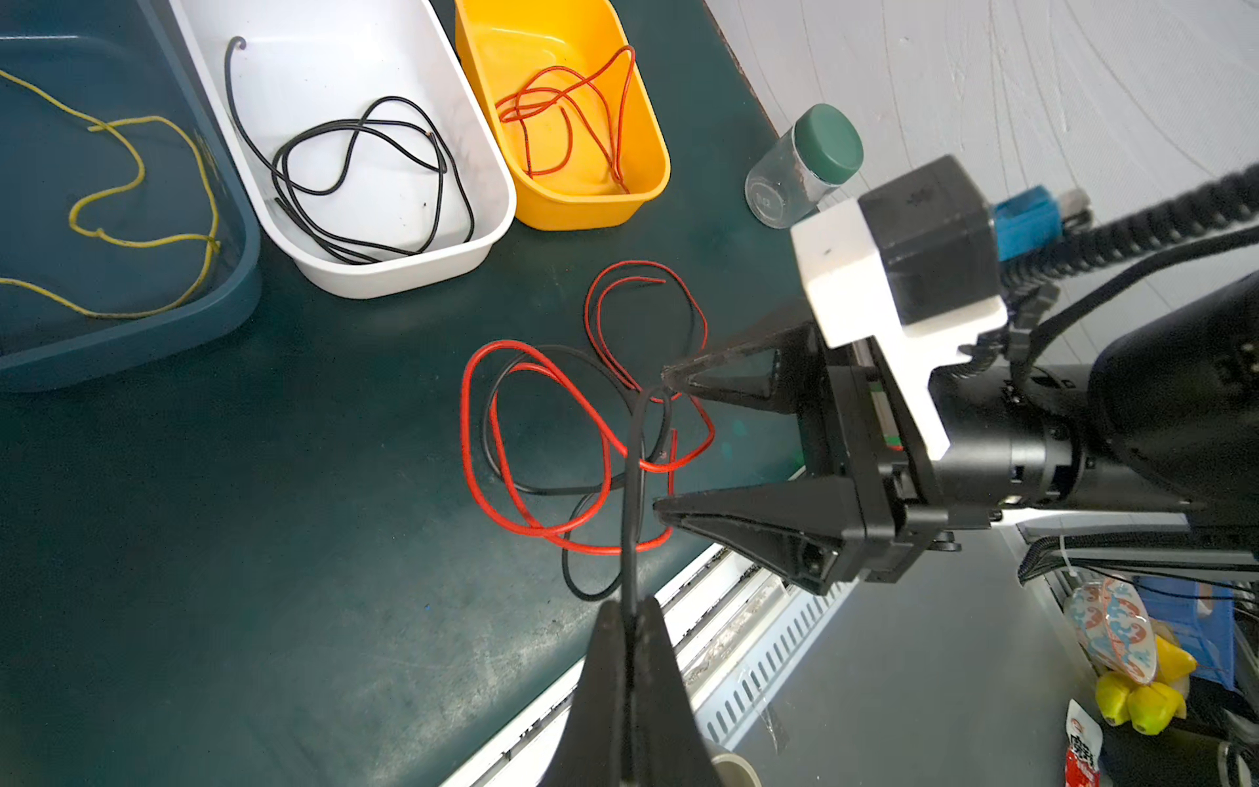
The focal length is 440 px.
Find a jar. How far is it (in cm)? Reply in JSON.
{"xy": [810, 162], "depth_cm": 46.7}
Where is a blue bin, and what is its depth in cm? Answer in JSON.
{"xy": [128, 77], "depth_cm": 30.2}
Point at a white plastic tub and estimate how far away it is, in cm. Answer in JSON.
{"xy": [330, 56], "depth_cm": 36.9}
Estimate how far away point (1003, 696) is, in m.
0.500
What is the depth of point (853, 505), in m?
0.156
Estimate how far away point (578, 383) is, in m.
0.389
